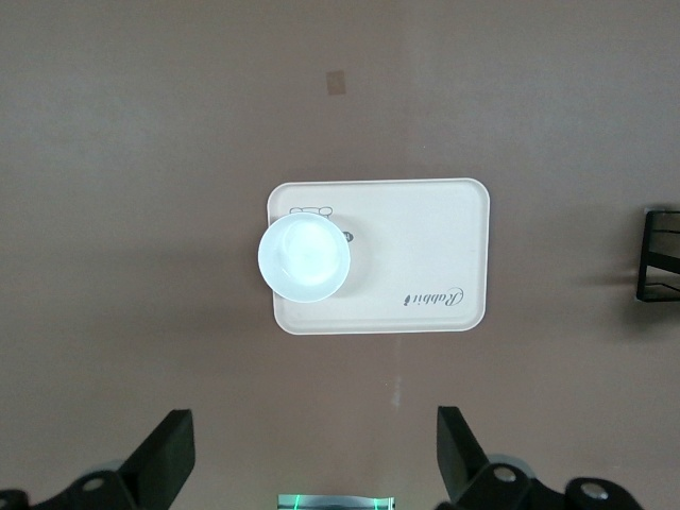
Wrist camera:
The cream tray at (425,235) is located 0.45 meters from the end effector's fingertips.
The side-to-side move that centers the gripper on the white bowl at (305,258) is 0.04 meters left.
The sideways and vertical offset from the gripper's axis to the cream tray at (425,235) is 0.13 meters right and 0.06 meters up.
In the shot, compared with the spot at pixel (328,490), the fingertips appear higher.
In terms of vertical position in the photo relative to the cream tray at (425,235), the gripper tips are further down.
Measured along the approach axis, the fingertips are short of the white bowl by 0.41 meters.
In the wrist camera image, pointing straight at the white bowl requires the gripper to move up.
